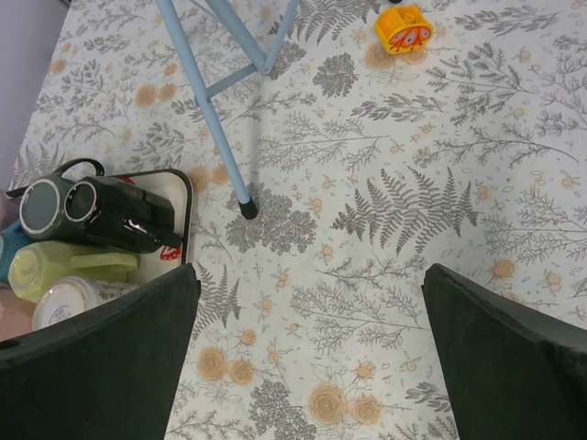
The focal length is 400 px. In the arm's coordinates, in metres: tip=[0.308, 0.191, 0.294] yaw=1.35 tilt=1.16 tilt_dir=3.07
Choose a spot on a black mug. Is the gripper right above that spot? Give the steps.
Black mug: at (123, 215)
Where the gripper would land: (404, 309)
Error right in the picture ≈ -0.296 m
Error up in the picture ≈ 0.106 m
Picture right, in the arm's axes = (cos(yaw), sin(yaw)) = (cos(1.35), sin(1.35)) = (0.219, 0.976)
Picture up, in the arm's axes = (-sin(yaw), cos(yaw)) = (-0.976, 0.219)
Move = error right · picture right + error up · picture up = -0.296 · (0.219, 0.976) + 0.106 · (-0.976, 0.219) = (-0.168, -0.266) m
Target = tip + move = (0.308, 0.191) + (-0.168, -0.266) = (0.140, -0.075) m
Distance to move = √((-0.168)² + (-0.266)²) = 0.315 m
Lined up (within 0.02 m)? 0.315 ≥ 0.02, so no
